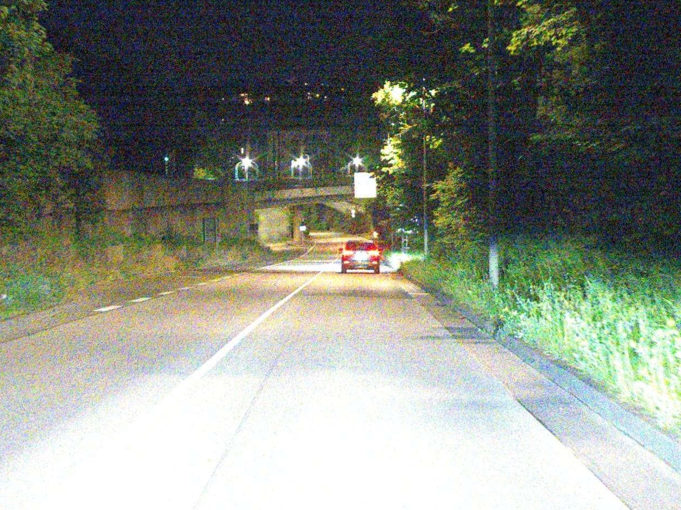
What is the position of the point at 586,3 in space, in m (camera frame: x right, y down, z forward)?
(4.30, -4.37, 33.01)

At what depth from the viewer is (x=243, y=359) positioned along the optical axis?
23184 millimetres

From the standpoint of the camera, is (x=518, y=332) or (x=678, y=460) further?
(x=518, y=332)

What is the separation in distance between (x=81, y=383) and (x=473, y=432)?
5805 millimetres

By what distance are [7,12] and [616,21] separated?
1106cm

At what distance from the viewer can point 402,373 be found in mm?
20992

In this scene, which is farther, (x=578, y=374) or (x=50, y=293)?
(x=50, y=293)

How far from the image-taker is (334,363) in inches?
881

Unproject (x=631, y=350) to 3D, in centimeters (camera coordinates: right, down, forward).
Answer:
(277, 91, 1799)

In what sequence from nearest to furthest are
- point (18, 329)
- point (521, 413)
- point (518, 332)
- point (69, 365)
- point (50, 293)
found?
point (521, 413) → point (69, 365) → point (518, 332) → point (18, 329) → point (50, 293)

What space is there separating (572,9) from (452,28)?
18366 millimetres

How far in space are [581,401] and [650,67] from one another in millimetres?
12360

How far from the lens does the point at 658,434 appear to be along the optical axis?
533 inches

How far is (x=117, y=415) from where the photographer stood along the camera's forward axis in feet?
52.4

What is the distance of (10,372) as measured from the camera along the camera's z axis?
20995 mm

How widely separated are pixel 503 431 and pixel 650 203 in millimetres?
12754

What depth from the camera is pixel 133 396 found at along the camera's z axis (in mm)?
17790

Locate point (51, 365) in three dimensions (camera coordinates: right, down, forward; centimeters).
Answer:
(-336, 128, 2201)

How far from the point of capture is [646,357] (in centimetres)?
1725

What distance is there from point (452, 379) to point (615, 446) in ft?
21.1

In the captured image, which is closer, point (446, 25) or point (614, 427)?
point (614, 427)

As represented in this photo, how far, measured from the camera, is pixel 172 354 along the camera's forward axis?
79.4 ft

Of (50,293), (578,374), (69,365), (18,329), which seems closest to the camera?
(578,374)
